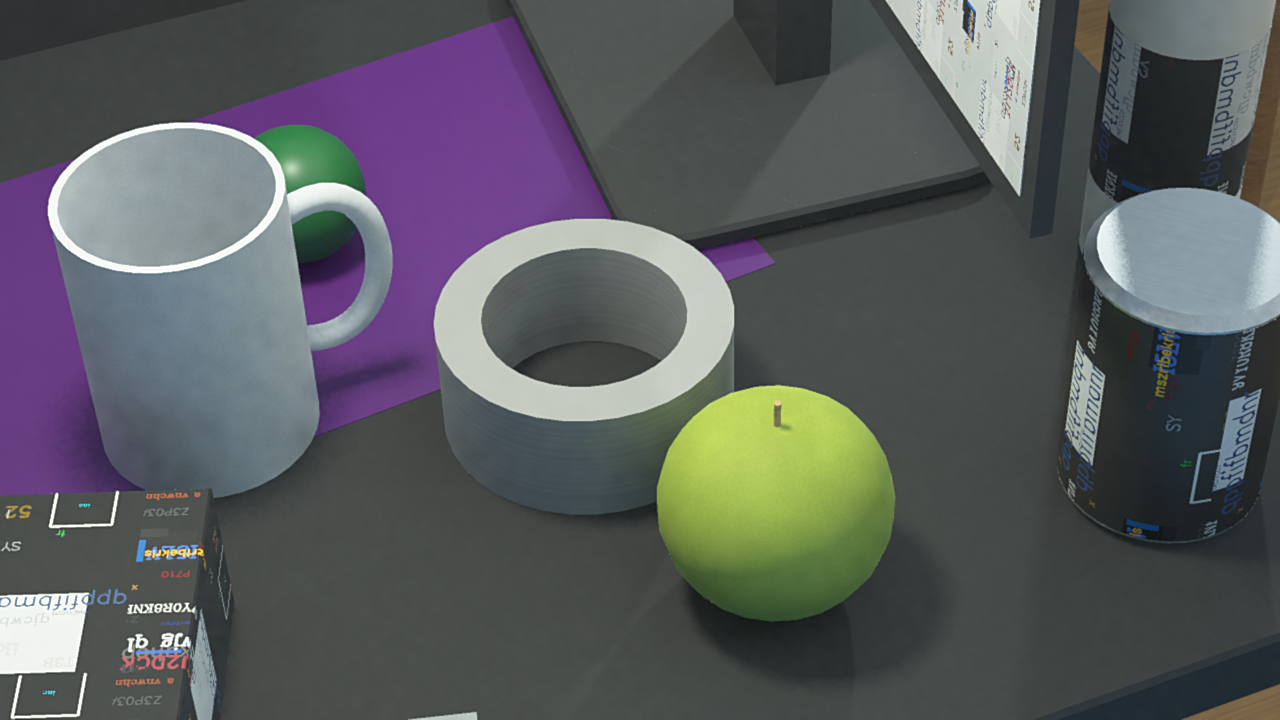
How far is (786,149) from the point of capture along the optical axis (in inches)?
41.48

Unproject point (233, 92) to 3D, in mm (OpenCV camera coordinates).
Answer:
(-179, -118, 1108)

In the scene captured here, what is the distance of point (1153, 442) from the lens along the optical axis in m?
0.864

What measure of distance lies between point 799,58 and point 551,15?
12.1cm

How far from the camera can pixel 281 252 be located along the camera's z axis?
883 millimetres

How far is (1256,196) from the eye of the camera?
241.3cm

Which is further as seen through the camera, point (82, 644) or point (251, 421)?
point (251, 421)

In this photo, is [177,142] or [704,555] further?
[177,142]

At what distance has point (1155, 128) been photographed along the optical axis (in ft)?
3.097

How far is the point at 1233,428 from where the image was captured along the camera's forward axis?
2.821ft

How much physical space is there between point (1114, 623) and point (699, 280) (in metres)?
0.198

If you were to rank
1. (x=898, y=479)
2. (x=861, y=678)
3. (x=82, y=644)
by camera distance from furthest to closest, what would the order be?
(x=898, y=479) > (x=861, y=678) > (x=82, y=644)

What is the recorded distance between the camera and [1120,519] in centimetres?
89.5

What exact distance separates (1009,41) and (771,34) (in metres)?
0.291

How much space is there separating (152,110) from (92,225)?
19.6 centimetres

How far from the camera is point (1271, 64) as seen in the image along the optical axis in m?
2.304

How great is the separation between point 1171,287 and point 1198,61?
12.2 centimetres

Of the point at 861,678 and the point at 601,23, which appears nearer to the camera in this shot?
the point at 861,678

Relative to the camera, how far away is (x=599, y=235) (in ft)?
3.141

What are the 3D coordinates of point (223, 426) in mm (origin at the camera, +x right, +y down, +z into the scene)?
(-150, 24, 905)

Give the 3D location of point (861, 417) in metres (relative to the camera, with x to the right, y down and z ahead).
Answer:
(0.084, 0.022, 0.951)

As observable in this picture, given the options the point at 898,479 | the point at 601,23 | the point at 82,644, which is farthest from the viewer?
the point at 601,23

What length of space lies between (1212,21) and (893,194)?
17.2 centimetres
